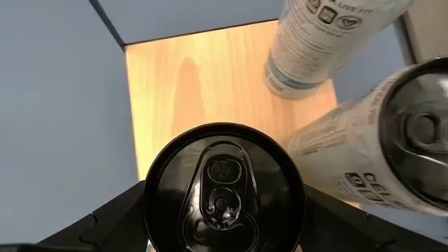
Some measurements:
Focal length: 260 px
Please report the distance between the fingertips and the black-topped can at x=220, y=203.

about 1.6 centimetres

